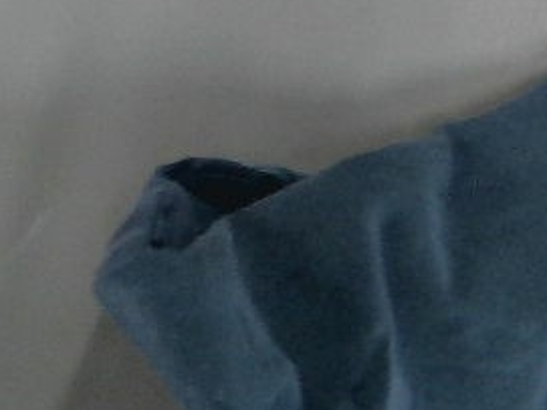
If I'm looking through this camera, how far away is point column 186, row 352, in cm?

14.8

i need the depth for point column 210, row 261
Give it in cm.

16.2

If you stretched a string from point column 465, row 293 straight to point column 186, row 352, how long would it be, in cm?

8.1

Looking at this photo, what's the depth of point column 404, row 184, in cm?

20.1

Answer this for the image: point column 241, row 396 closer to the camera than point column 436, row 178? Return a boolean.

true

